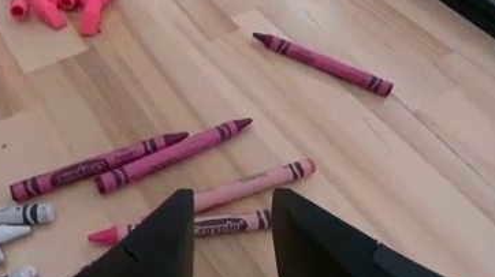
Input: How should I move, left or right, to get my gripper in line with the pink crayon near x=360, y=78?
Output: right
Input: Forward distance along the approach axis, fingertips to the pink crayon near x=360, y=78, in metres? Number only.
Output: 0.167
